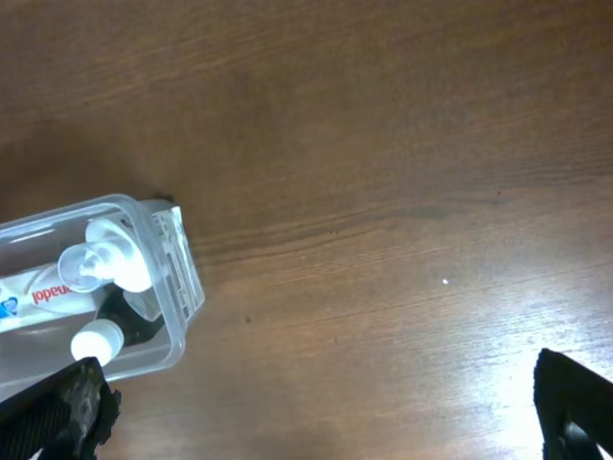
[request] Work out how far left or right the bottle cap @ (98,339) is from the claw.
[reply] 0.14 meters to the left.
[request] If the gripper moves 0.063 meters in the direction it points, is it still short of the bottle cap @ (98,339), or not?
[reply] Yes.
